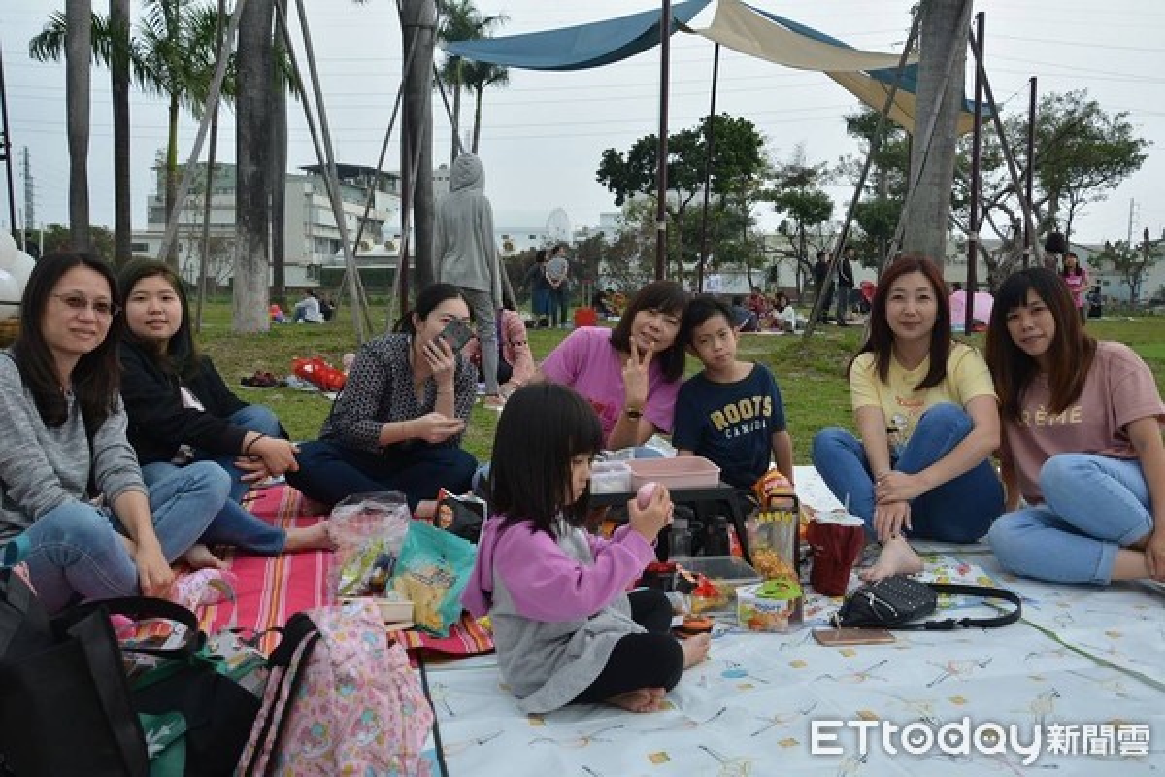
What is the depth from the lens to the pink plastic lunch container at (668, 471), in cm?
284.0
